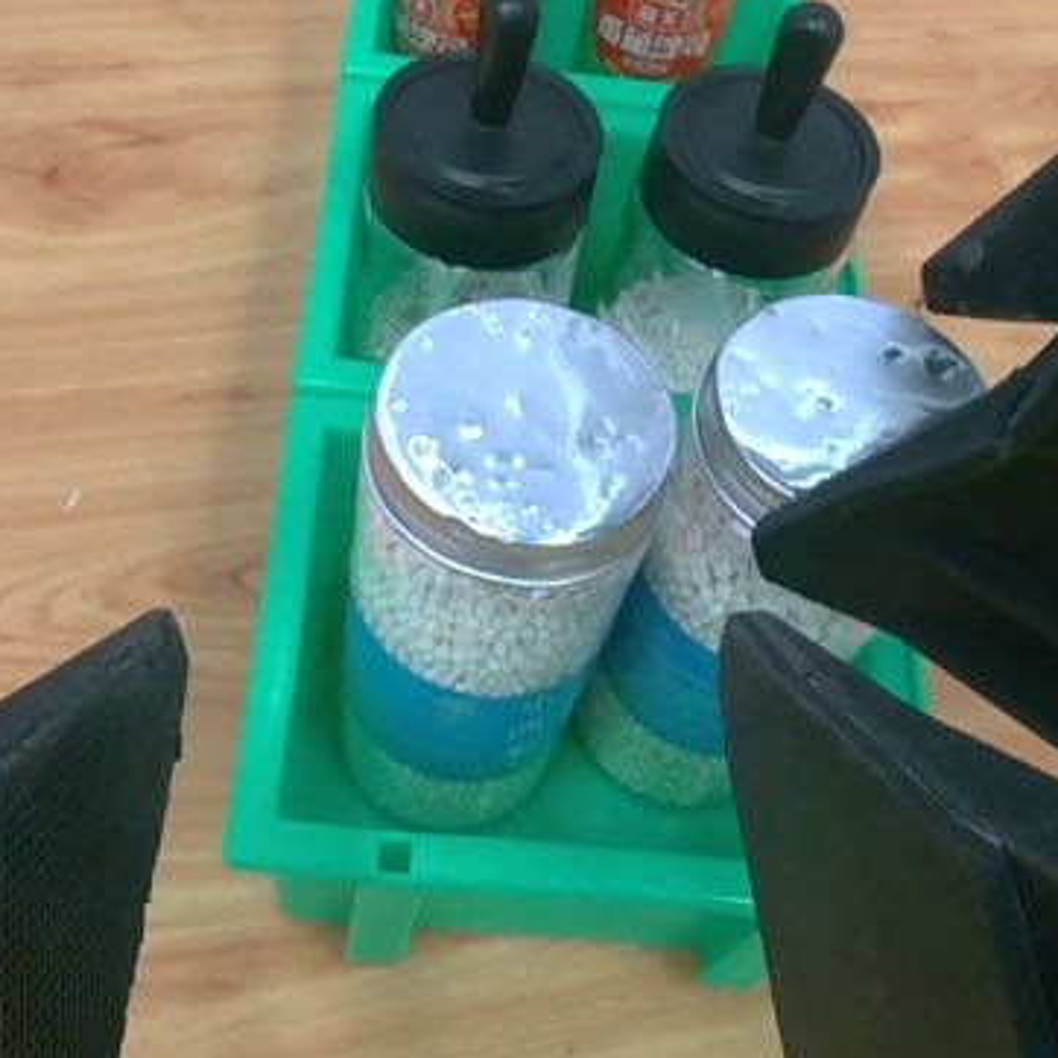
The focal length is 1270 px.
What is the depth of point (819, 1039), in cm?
11.3
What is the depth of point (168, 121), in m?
0.481
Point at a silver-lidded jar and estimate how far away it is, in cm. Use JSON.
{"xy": [521, 442], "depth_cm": 22.5}
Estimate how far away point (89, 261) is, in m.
0.439
